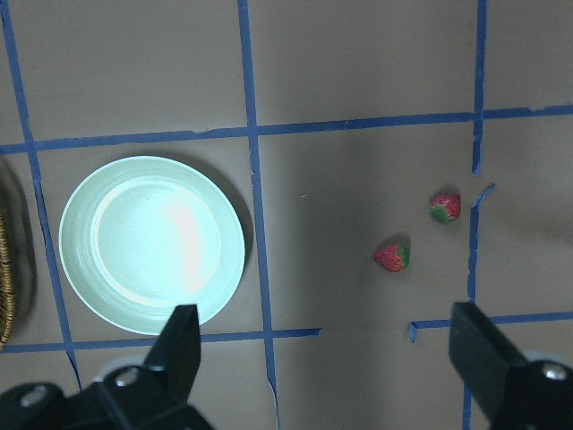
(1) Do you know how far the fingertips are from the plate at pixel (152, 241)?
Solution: 350 millimetres in a straight line.
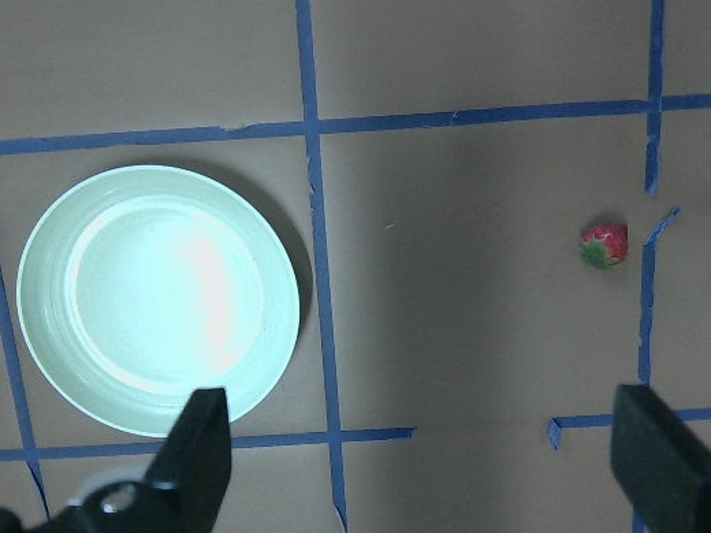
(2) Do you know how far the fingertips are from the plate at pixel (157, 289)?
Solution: 351 millimetres in a straight line.
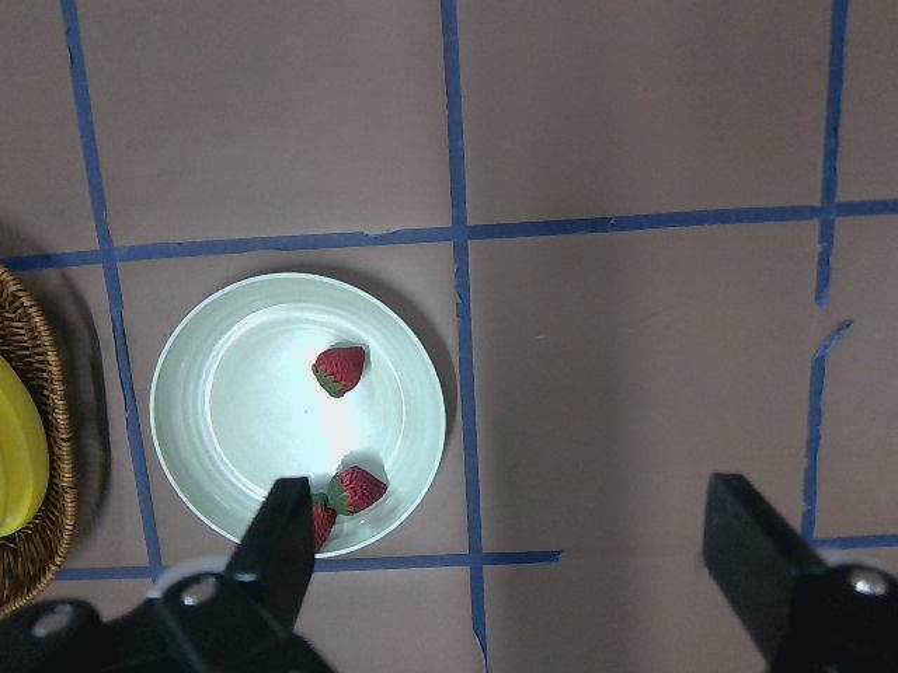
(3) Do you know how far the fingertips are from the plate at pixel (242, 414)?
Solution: 342 millimetres in a straight line.
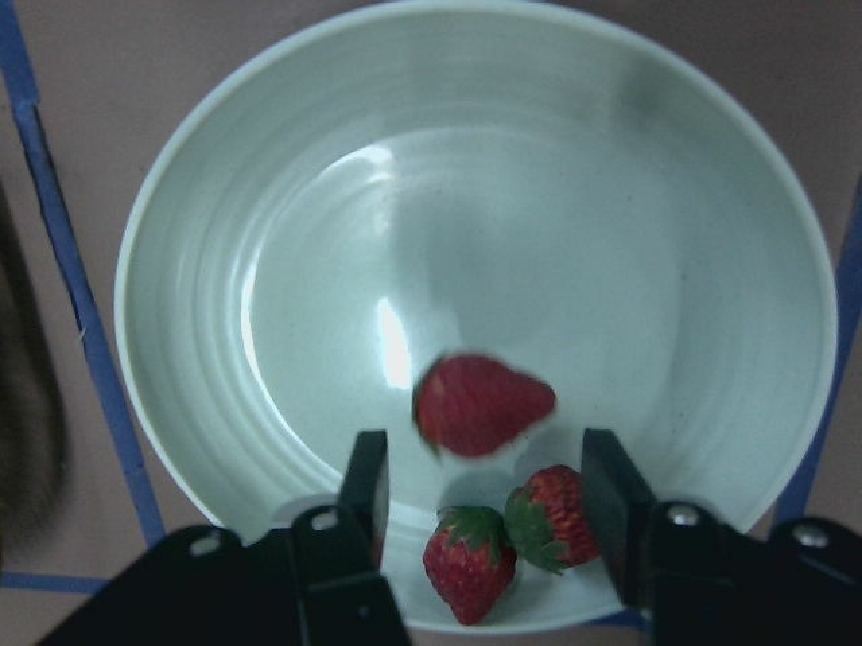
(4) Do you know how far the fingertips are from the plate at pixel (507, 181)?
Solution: 79 millimetres in a straight line.
